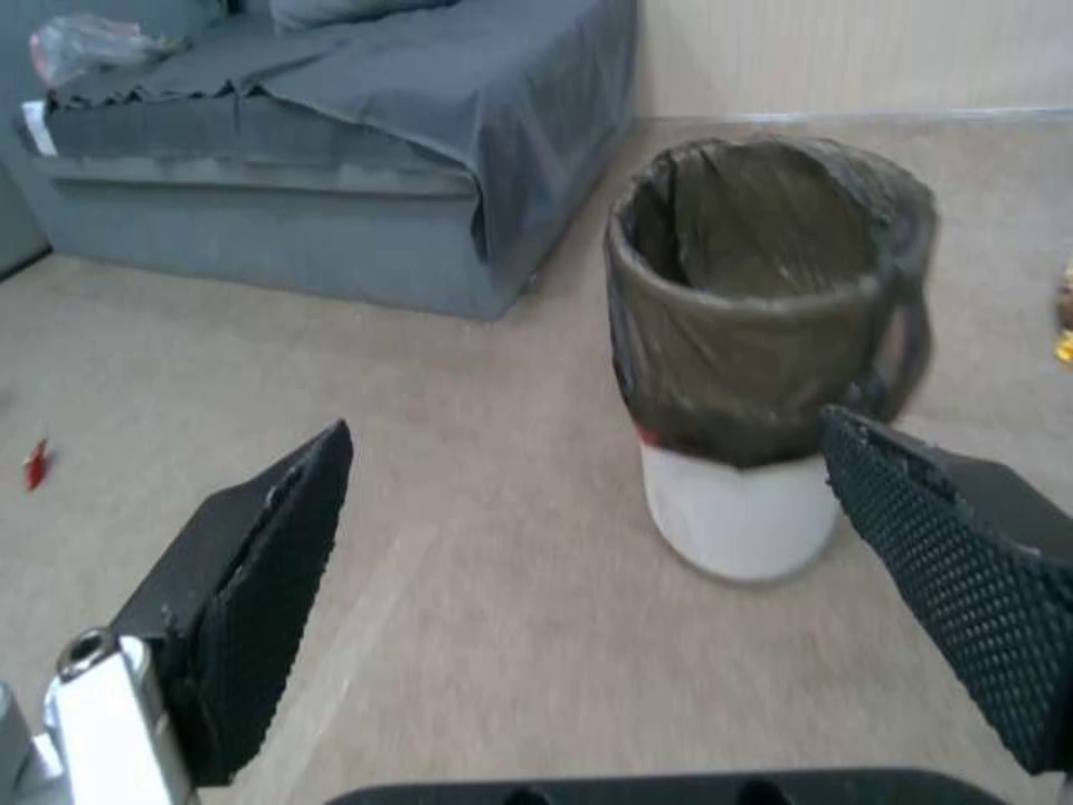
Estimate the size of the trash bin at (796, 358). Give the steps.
Actual size ~ 24.5 cm
Endpoints: (614, 358), (927, 358)
Size in pixels = 927 - 614 = 313 px
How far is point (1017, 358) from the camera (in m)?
0.667
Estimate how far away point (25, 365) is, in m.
1.005
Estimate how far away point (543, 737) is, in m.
0.474
